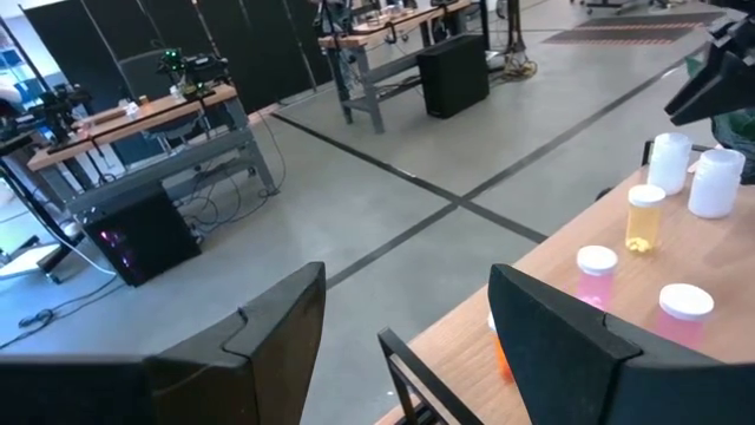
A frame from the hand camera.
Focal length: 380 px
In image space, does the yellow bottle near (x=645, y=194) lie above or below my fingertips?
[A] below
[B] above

[B] above

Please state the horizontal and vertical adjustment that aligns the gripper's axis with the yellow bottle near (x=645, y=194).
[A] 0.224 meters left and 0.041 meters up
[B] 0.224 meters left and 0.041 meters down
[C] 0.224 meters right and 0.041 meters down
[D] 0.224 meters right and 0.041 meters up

[C] 0.224 meters right and 0.041 meters down

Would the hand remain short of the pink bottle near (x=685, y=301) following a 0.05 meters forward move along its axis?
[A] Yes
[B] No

[A] Yes

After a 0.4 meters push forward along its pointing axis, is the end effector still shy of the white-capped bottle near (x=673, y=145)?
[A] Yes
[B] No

[B] No

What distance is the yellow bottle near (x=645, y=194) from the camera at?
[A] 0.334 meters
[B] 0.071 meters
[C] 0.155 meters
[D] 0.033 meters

[A] 0.334 meters

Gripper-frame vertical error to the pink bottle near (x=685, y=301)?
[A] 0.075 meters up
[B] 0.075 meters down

[B] 0.075 meters down

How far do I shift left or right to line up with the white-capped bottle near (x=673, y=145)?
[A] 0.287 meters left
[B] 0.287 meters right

[B] 0.287 meters right

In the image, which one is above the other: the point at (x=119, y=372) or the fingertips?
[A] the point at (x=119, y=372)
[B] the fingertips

[B] the fingertips

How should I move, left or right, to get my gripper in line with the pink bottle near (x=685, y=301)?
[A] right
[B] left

[A] right

